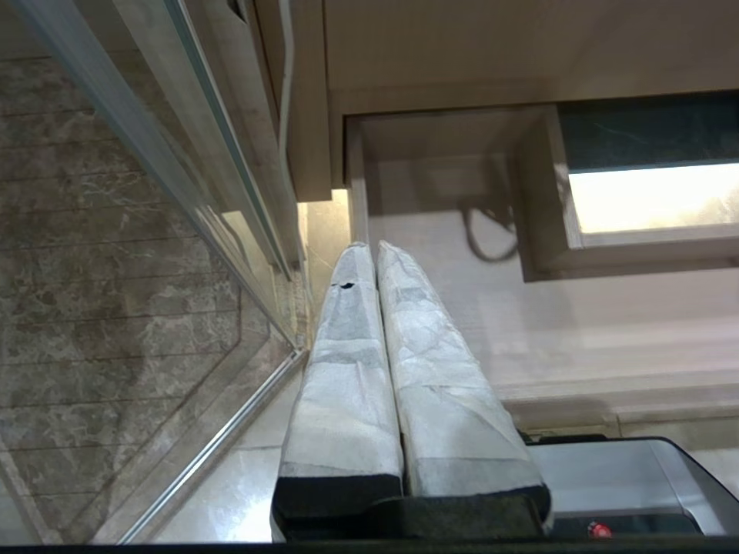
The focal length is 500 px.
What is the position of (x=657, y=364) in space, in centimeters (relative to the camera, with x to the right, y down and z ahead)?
(38.8, 11.9, 71.3)

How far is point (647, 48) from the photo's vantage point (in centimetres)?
52.3

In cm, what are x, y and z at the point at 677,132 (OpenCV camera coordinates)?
(48.4, -22.8, 83.7)

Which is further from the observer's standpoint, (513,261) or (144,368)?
(144,368)

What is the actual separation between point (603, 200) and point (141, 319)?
80.0 cm

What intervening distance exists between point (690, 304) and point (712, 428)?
330 mm

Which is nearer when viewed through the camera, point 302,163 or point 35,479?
point 302,163

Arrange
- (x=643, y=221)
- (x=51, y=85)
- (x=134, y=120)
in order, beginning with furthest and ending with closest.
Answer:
(x=51, y=85) > (x=643, y=221) > (x=134, y=120)

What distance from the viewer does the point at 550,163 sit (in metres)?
0.649

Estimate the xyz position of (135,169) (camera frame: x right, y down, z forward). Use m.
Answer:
(-0.461, -0.211, 0.956)

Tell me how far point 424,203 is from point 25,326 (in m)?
0.745

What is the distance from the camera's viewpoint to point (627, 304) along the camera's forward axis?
0.728m

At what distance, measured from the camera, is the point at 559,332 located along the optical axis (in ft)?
2.332

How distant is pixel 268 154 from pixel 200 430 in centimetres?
53.6

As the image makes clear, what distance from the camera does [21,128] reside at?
97.0 cm

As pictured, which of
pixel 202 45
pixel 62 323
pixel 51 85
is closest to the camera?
pixel 202 45

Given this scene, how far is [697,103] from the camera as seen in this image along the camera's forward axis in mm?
846

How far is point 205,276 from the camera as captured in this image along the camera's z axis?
3.009ft

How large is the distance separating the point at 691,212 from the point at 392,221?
0.458m

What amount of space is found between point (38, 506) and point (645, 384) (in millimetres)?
924

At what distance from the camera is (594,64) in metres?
0.539

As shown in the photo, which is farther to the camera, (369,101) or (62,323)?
(62,323)

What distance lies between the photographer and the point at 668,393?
558 millimetres
